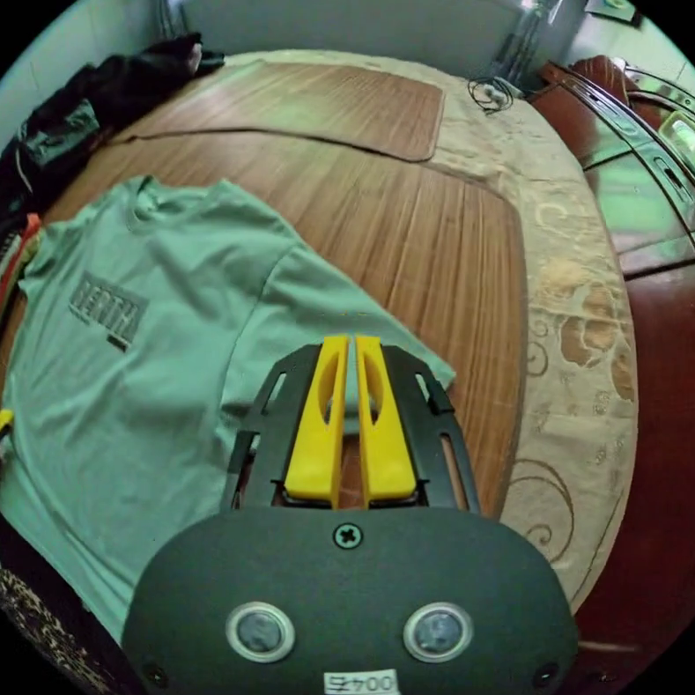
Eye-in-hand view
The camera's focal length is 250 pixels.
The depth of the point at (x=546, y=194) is 13.3 inches.
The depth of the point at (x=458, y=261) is 11.8 inches.
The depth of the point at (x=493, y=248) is 12.3 inches.
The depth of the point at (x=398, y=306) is 10.9 inches.
